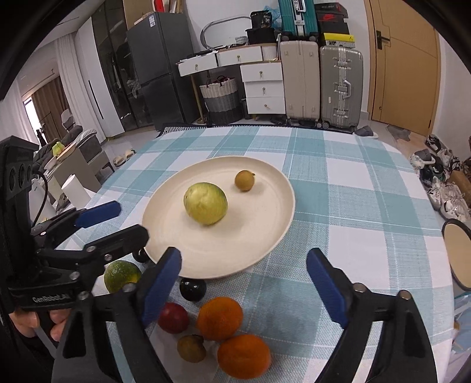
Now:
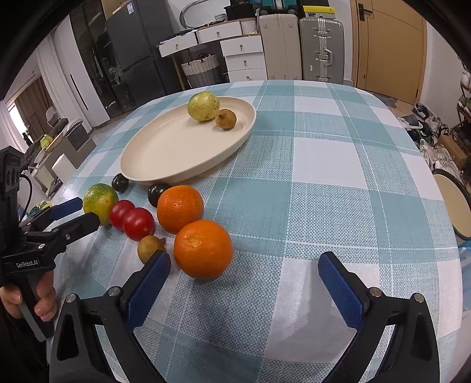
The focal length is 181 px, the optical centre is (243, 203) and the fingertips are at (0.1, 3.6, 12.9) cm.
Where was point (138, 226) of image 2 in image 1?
[173, 321]
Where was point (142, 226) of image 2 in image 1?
[178, 323]
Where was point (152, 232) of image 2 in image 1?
[187, 326]
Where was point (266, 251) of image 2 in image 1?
[296, 353]
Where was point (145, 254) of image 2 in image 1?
[187, 356]
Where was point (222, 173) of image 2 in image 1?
[257, 268]
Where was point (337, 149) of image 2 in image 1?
[368, 240]
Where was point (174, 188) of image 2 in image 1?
[216, 305]
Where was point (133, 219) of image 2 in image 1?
[167, 315]
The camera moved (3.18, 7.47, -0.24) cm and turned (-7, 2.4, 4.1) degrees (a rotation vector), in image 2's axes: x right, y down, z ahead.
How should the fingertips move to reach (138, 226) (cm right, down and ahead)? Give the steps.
Same point in image 1: (173, 321)
Lens distortion: too large to triangulate
Depth by eye ≈ 13.5 cm
Right of the camera ≈ -9.1 cm
Down from the camera ≈ 1.9 cm
From the fingertips = (right, down, depth) − fingertips = (-9.1, 1.9, 13.5) − (0.1, 3.6, 12.9) = (-9.2, -1.7, 0.6) cm
Is that point where the fingertips would close? no
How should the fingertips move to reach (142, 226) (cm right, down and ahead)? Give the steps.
Same point in image 1: (178, 323)
Lens distortion: too large to triangulate
Depth by eye ≈ 13.6 cm
Right of the camera ≈ -8.6 cm
Down from the camera ≈ 1.9 cm
From the fingertips = (right, down, depth) − fingertips = (-8.6, 1.9, 13.6) − (0.1, 3.6, 12.9) = (-8.7, -1.7, 0.7) cm
Is that point where the fingertips would close? no
